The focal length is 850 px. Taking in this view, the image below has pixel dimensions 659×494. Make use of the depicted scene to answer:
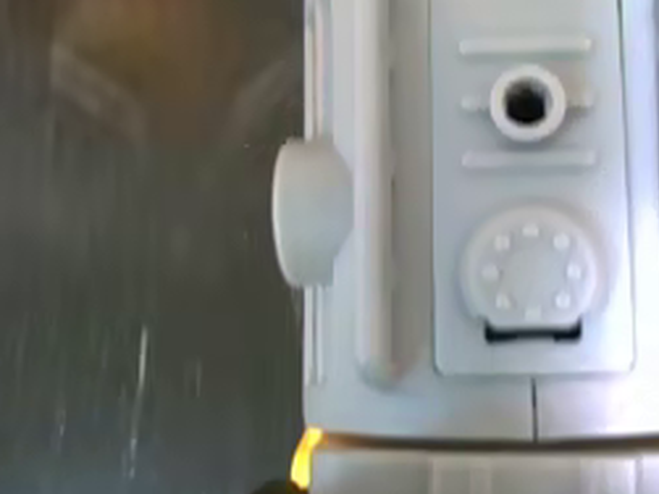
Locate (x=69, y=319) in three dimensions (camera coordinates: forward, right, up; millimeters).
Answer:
(168, -47, -14)

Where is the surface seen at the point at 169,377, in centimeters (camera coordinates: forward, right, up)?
(16.2, -2.8, -2.4)

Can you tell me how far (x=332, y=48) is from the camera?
0.268 ft

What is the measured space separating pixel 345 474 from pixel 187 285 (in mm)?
92

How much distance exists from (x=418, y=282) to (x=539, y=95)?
0.065 feet

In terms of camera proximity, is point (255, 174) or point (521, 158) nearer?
point (521, 158)

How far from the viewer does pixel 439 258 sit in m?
0.075

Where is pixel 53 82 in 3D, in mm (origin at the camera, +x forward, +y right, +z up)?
(176, -51, 31)

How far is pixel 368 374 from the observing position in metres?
0.076

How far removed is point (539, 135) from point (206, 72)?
0.106 meters

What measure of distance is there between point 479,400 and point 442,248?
14 mm

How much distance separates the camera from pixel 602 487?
0.070 meters

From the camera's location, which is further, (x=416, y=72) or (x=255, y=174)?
(x=255, y=174)

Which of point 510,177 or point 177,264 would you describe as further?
point 177,264

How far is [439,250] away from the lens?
75 millimetres

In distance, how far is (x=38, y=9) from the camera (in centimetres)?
17.9

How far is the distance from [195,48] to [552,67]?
0.107 meters

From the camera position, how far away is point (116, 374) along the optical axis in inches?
6.48

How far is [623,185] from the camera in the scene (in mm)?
73

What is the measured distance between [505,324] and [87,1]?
0.434 feet

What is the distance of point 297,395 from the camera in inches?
6.12
